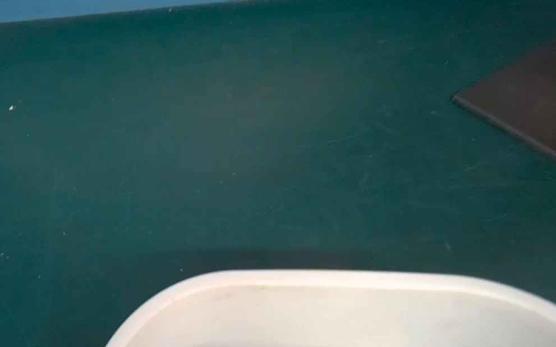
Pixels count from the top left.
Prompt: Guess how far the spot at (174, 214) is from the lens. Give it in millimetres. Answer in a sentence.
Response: In camera coordinates, the spot at (174, 214) has a depth of 220 mm.

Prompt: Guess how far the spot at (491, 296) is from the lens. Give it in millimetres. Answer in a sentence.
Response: In camera coordinates, the spot at (491, 296) has a depth of 147 mm.

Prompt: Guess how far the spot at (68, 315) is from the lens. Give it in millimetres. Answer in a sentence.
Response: In camera coordinates, the spot at (68, 315) has a depth of 171 mm.

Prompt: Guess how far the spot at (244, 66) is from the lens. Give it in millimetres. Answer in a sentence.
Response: In camera coordinates, the spot at (244, 66) has a depth of 319 mm.

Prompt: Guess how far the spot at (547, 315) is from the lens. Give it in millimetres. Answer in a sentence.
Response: In camera coordinates, the spot at (547, 315) has a depth of 143 mm.

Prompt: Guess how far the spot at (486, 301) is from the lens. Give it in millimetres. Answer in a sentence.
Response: In camera coordinates, the spot at (486, 301) has a depth of 148 mm.

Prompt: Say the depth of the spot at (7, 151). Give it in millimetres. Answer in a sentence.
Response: From the lens, the spot at (7, 151) is about 239 mm away.

